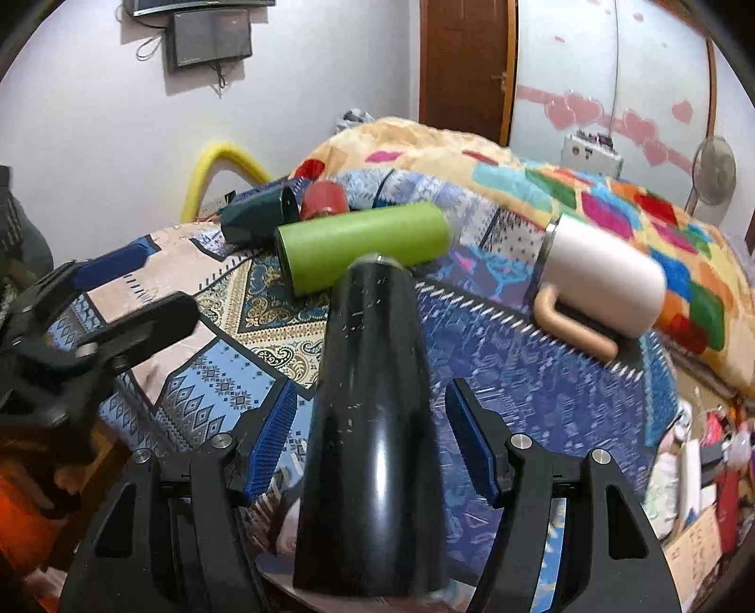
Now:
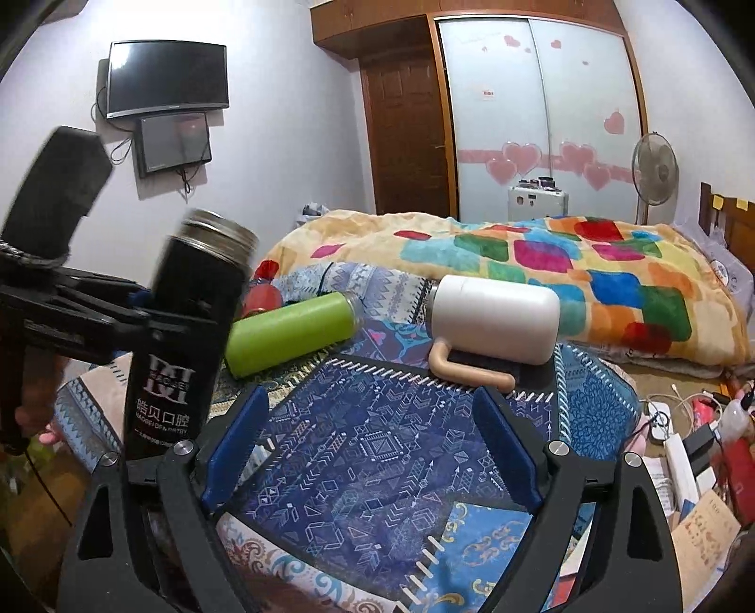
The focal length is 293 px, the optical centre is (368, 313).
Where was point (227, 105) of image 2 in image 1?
[272, 3]
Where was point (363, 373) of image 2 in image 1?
[459, 307]
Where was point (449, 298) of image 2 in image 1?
[570, 243]
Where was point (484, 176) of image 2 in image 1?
[541, 116]
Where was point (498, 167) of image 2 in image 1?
[556, 111]
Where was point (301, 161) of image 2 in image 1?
[348, 66]
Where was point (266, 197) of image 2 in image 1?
[307, 98]
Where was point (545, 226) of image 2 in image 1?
[606, 185]
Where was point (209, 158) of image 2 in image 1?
[249, 54]
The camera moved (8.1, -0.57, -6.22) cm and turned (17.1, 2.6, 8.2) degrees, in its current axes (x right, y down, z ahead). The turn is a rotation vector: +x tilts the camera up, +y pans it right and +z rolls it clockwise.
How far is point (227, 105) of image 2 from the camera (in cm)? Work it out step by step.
Match in image 1: (272, 3)
Lens distortion: too large to triangulate
Depth by eye: about 115.1 cm
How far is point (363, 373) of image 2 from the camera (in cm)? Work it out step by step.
Match in image 1: (459, 307)
Lens distortion: small
Without the rotation = (459, 307) rotated by (-17.1, -2.6, -8.2) degrees = (452, 383)
Parallax in x = 452 - 363 = 89 px
Pixels from centre = 452 - 368 = 84 px
Depth = (focal length * move right - pixels from centre * move ahead) / parallax = (293 * 8.1 - 84 * (-6.22)) / 89 = (2373.3 - (-522.48)) / 89 = 2895.78 / 89 = 32.5 cm
